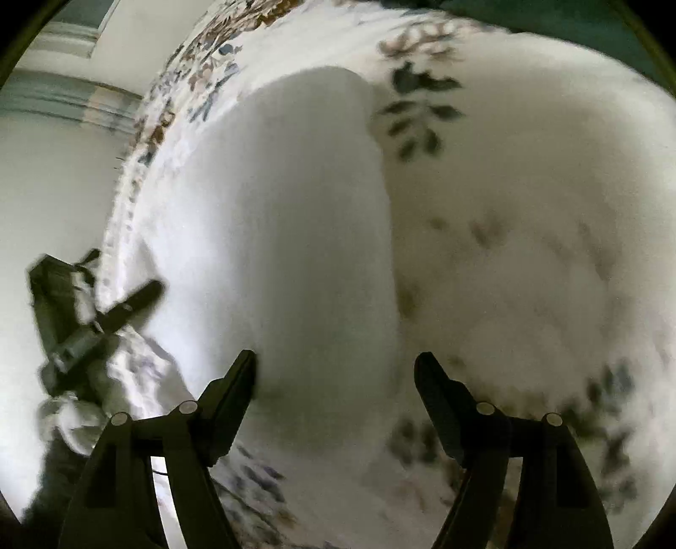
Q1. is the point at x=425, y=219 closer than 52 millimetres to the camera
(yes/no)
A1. no

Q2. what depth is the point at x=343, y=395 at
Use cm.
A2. 10.1 centimetres

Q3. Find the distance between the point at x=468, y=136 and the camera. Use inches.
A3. 3.1 inches

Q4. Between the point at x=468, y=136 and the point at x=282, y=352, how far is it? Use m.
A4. 0.119 metres

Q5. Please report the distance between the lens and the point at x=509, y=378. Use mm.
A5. 72 millimetres

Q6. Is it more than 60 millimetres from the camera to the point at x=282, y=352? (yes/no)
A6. yes

